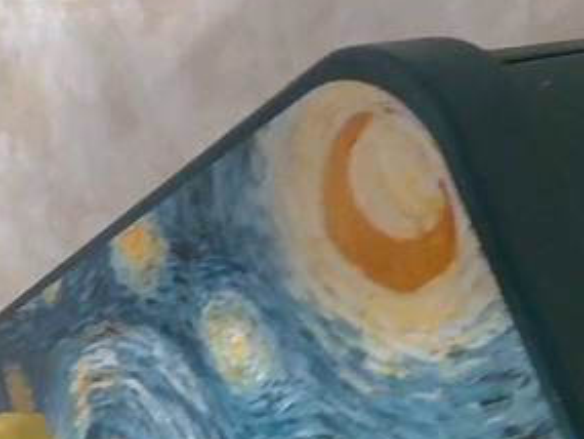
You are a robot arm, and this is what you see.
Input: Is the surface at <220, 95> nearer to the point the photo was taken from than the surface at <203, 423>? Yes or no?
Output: no
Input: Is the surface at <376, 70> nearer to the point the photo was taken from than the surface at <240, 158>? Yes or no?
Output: yes
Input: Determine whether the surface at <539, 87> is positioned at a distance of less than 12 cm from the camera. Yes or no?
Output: yes
